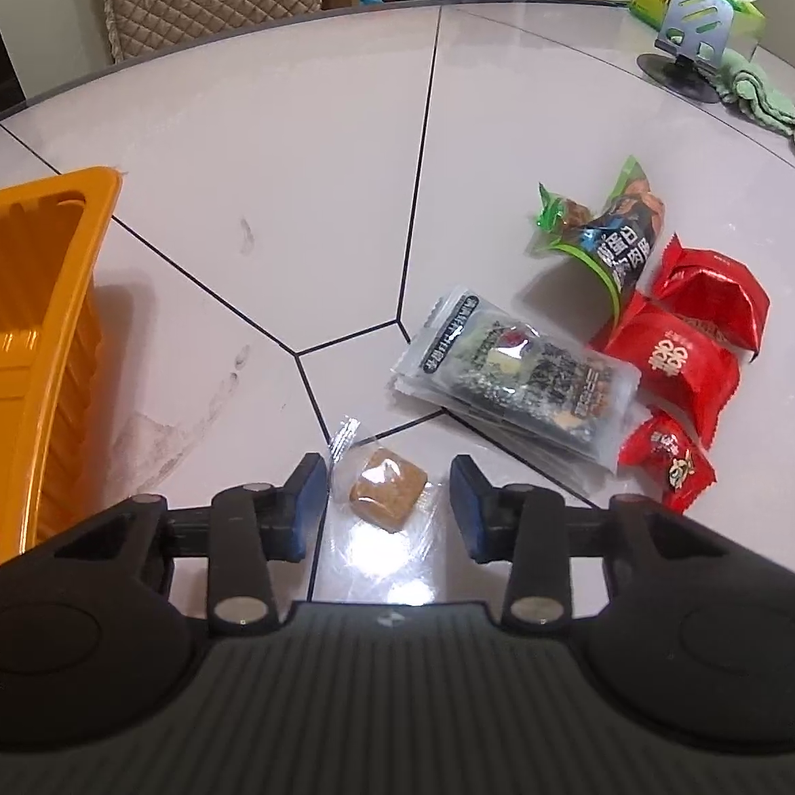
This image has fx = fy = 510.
(1) If you cropped inward from the right edge of this photo, which would be cut off first, the small red candy at (x=668, y=460) or the grey seaweed pack at (x=515, y=378)?
[A] the grey seaweed pack
[B] the small red candy
Solution: [B]
(2) If the photo is cropped starting at the lower edge, would the grey seaweed pack at (x=515, y=378) be removed before the green-black pack at (x=614, y=239)?
[A] yes
[B] no
Solution: [A]
(3) Seen from the camera, is the motion right or left when the hand shifts sideways from where the small red candy at (x=668, y=460) is to where the grey seaweed pack at (x=515, y=378) is?
[A] left
[B] right
Solution: [A]
(4) If I poke the green-black pack at (x=614, y=239) on its left side, will it slide toward the centre of the photo?
[A] yes
[B] no
Solution: [B]
(5) If the picture loses rows of pixels from its bottom, does the green-black pack at (x=614, y=239) outlast the grey seaweed pack at (x=515, y=378)?
[A] yes
[B] no
Solution: [A]
